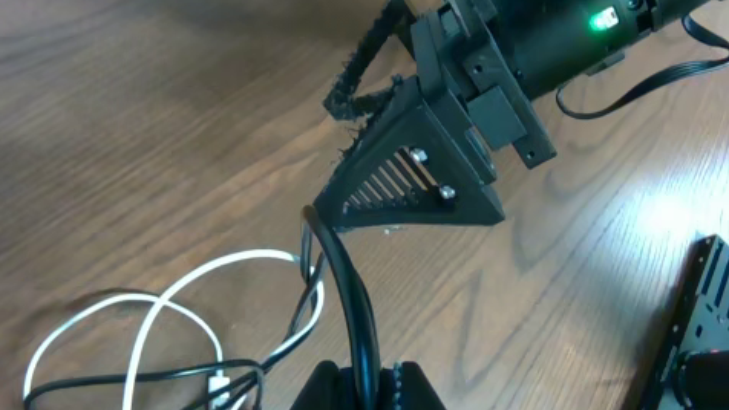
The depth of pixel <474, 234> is 48 cm.
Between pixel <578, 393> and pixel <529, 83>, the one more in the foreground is pixel <529, 83>.
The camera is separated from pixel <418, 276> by 44 cm.
